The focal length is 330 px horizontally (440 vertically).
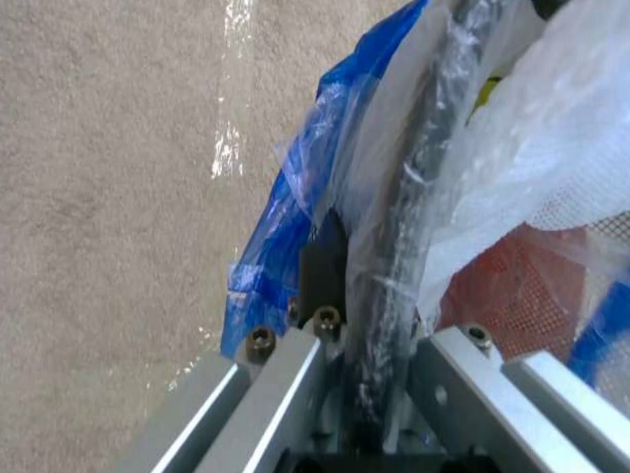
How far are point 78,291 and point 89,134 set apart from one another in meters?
0.115

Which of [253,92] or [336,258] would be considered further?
[253,92]

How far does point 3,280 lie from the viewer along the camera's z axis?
28.3 cm

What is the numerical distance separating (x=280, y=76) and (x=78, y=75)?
0.764ft

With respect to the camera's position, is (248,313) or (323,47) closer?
(248,313)

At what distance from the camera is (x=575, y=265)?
0.193m

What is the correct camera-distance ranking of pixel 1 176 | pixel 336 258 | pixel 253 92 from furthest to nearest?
pixel 253 92, pixel 1 176, pixel 336 258

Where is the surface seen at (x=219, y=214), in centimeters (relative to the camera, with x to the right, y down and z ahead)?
(-11.5, -2.0, 40.3)

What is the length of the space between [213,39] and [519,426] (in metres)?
0.422

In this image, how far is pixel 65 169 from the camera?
31.0 centimetres

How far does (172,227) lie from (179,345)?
100 mm

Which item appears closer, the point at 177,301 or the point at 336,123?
the point at 336,123

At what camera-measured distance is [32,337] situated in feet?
0.968

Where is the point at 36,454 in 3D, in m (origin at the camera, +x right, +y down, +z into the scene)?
(-0.251, 0.148, 0.298)

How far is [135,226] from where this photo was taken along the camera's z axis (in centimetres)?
34.6

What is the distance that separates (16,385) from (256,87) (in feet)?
1.112

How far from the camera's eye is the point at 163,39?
1.190 ft

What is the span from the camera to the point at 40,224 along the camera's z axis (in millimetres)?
299

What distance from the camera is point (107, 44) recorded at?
33.0 centimetres

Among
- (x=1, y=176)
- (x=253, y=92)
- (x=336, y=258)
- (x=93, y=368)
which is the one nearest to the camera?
(x=336, y=258)

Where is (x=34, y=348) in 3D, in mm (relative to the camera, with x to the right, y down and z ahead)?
(-252, 76, 296)

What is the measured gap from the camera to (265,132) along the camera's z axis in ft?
1.445

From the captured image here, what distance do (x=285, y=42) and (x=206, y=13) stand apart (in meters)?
0.110
